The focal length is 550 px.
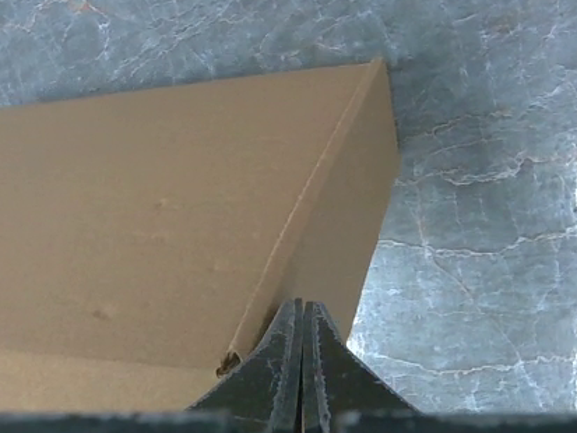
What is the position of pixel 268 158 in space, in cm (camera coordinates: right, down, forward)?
(-0.7, -2.2, 20.6)

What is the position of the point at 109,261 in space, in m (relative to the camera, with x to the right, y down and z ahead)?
(-0.057, 0.015, 0.176)

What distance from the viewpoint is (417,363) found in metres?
0.318

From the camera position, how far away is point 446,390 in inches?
12.34

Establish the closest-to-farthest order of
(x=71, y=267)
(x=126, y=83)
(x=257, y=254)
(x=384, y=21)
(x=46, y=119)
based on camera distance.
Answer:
1. (x=257, y=254)
2. (x=71, y=267)
3. (x=384, y=21)
4. (x=46, y=119)
5. (x=126, y=83)

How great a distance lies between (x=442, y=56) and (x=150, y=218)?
0.575ft

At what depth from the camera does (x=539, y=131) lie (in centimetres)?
26.8

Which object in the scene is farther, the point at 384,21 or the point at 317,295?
the point at 384,21

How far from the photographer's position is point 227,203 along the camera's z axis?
18.7cm

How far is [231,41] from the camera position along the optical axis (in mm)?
324

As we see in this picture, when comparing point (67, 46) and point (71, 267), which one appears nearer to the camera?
point (71, 267)

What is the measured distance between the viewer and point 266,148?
0.214 metres

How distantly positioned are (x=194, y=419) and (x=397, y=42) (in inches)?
11.07

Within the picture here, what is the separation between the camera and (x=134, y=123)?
0.275m

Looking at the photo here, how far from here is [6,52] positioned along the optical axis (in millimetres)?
393

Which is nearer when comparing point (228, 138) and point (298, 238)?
point (298, 238)

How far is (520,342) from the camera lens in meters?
0.292

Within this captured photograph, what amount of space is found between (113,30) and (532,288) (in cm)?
29.6

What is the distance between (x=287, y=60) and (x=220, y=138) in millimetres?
102

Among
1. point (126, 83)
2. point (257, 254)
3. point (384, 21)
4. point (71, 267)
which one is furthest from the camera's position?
point (126, 83)

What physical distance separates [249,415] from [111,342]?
8.1cm

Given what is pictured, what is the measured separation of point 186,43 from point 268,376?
0.284 meters

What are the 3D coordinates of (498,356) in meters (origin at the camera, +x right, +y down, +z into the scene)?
(0.117, 0.079, 0.298)
